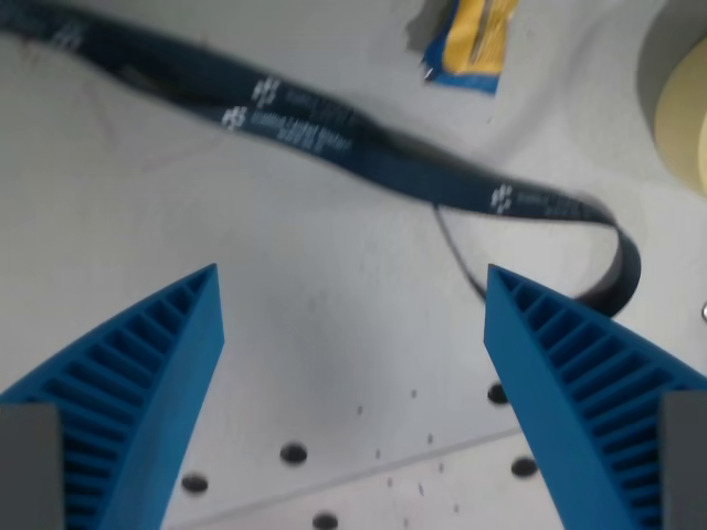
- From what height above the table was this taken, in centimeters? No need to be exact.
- around 36 cm
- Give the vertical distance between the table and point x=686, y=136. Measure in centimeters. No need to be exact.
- around 3 cm
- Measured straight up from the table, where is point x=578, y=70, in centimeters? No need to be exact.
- around 0 cm
